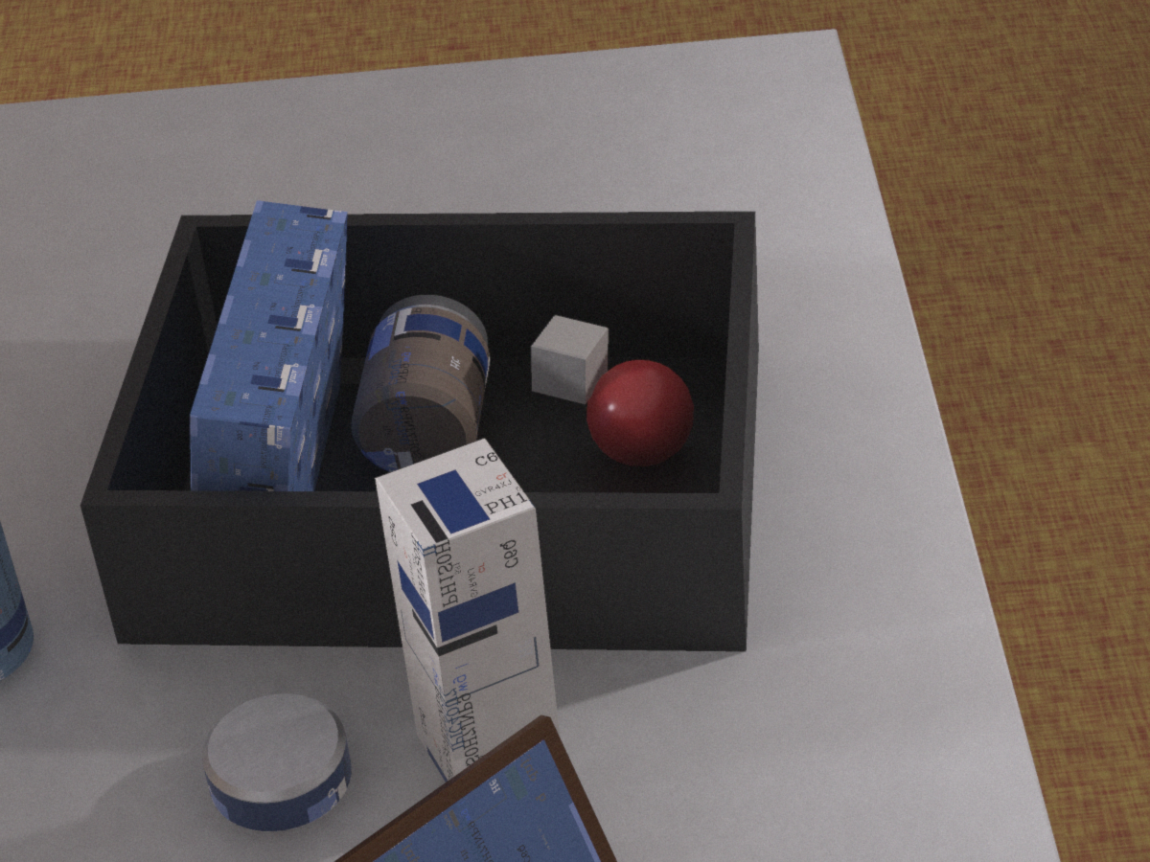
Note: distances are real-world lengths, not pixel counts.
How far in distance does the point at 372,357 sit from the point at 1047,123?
2.039 meters

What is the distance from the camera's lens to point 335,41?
148.69 inches

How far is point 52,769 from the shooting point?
1480mm

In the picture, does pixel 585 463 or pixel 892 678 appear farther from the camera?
pixel 585 463

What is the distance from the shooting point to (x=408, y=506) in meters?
1.324

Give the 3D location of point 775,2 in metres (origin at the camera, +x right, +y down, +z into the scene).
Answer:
(0.310, -0.663, 3.776)

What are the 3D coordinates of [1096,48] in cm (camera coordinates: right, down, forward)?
(77.2, -56.6, 361.5)

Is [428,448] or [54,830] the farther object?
[428,448]

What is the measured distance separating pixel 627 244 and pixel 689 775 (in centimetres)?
40.5

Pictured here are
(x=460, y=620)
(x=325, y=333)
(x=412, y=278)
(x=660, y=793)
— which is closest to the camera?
(x=460, y=620)

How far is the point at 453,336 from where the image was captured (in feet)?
5.400

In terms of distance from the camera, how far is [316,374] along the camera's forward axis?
157.4cm

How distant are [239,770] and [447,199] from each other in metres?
0.623

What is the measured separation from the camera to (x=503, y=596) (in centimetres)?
134.5

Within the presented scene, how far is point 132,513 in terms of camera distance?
1.481m

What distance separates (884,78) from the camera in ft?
11.790

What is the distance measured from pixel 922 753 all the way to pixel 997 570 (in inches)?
54.50
